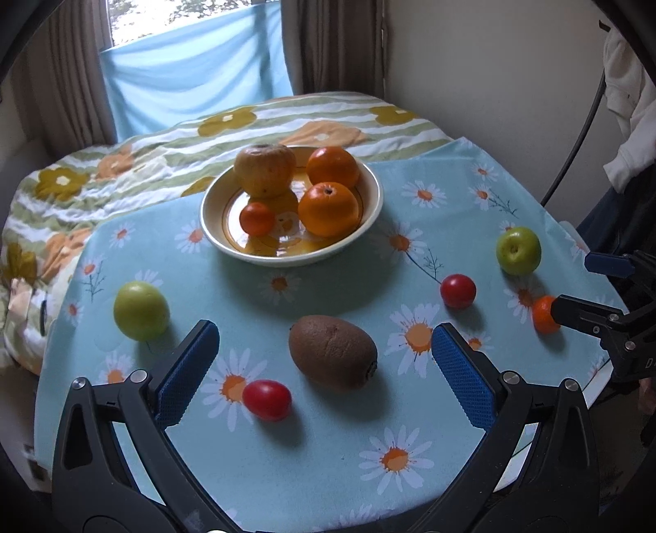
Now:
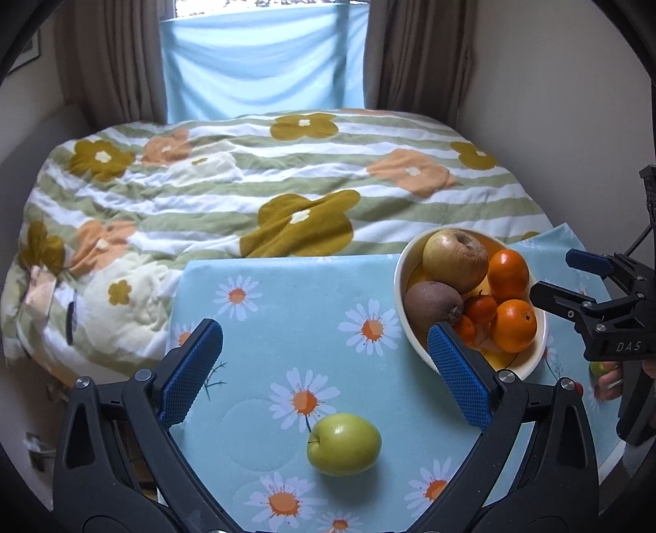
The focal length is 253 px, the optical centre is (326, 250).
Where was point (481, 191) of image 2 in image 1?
[392, 141]
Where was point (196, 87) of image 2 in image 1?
[138, 106]
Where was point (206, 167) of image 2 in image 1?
[144, 172]
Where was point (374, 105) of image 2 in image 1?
[301, 91]
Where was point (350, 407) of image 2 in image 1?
[167, 293]
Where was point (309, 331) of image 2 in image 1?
[155, 244]
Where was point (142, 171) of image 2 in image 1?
[95, 186]
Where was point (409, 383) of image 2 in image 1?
[215, 272]
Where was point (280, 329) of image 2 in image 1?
[139, 247]
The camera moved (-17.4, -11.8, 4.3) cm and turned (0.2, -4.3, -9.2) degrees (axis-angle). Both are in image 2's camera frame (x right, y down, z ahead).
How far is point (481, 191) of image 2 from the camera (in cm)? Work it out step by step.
Same point in image 1: (392, 141)
Lens distortion: too large to triangulate
Depth by eye ~ 69.0 cm
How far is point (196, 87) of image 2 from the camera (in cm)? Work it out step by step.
Same point in image 1: (138, 106)
Lens distortion: too large to triangulate
Depth by eye ~ 104.0 cm
